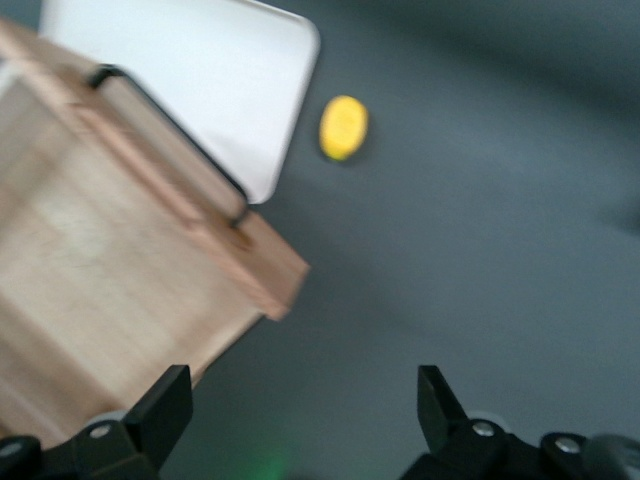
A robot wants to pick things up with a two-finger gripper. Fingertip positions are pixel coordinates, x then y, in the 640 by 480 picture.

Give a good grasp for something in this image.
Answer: [[318, 127], [369, 131]]

